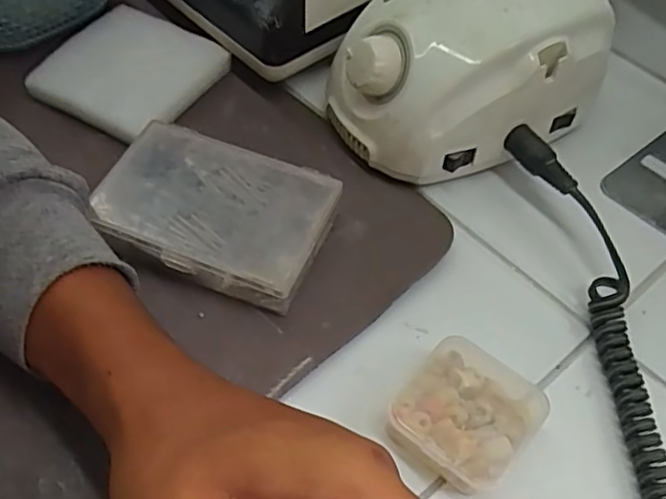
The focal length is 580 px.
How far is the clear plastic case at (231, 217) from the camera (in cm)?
31.1
